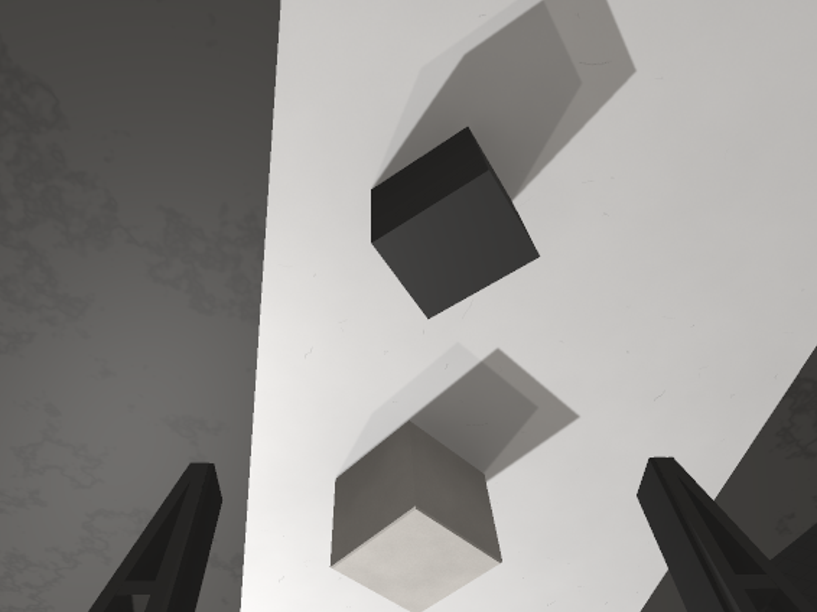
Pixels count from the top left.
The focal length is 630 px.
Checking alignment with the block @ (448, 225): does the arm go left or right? Right.
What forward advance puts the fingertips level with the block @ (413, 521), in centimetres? About 8.5 cm, forward only.
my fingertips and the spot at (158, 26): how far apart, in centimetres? The spot at (158, 26) is 17.9 cm away.
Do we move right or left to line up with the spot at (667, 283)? Right!
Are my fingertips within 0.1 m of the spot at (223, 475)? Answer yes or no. No
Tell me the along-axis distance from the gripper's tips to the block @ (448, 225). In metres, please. The block @ (448, 225): 0.096 m.
